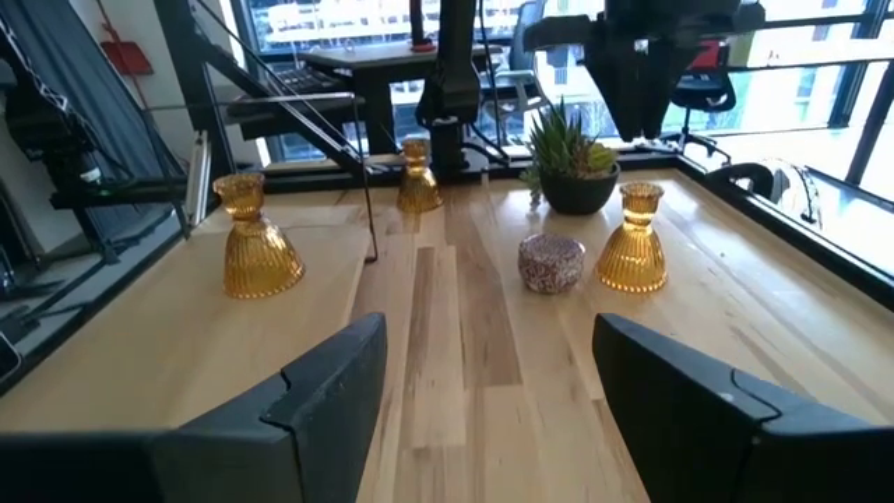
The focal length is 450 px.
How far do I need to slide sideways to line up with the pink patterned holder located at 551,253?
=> right by 3.1 inches
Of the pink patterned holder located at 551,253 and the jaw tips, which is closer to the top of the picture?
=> the pink patterned holder located at 551,253
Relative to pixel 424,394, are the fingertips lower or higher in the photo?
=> higher
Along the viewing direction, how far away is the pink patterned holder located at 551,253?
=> approx. 16.8 inches
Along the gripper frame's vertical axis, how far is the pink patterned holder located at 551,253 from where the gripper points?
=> down by 3.8 inches
